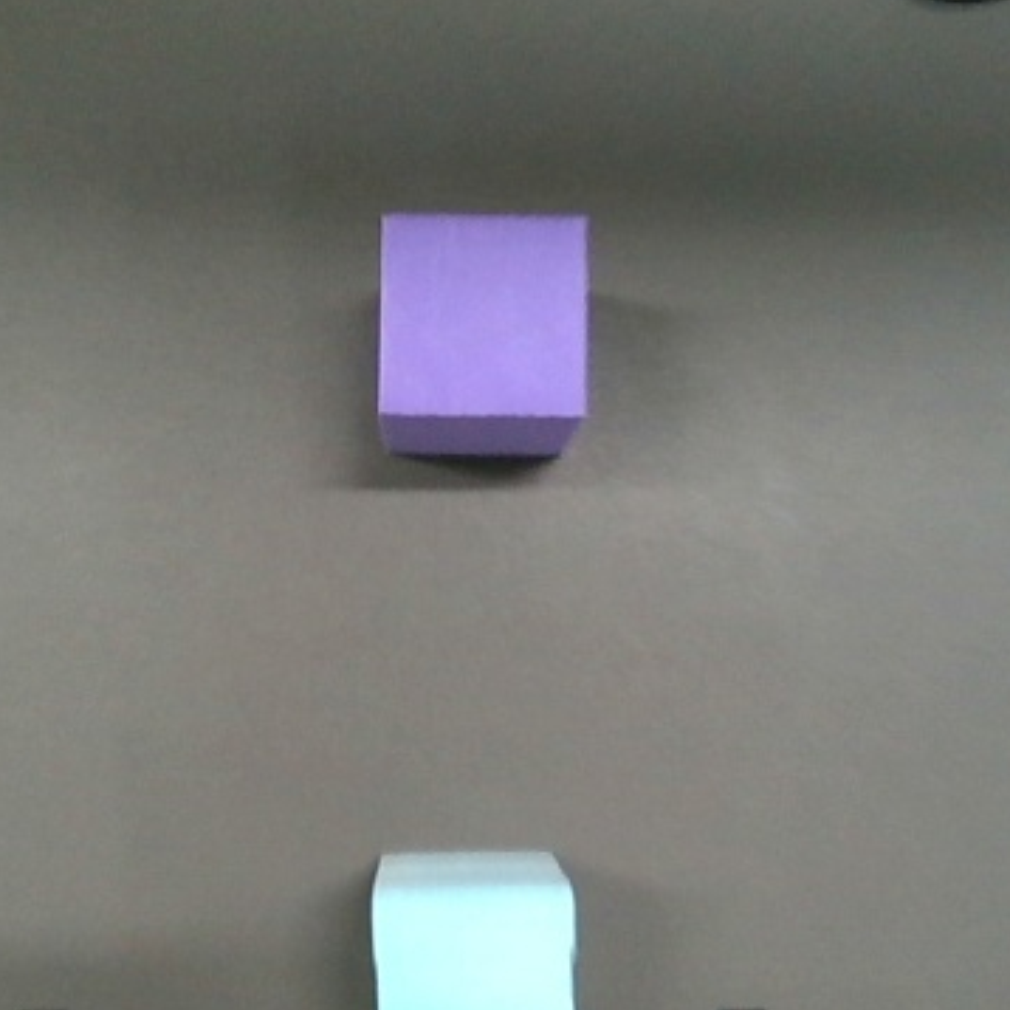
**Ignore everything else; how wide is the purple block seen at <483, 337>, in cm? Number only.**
6.2

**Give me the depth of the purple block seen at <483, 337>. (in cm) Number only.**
32.5

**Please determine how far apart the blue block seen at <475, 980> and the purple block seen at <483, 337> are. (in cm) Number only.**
19.1

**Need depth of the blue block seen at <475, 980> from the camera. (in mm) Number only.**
321

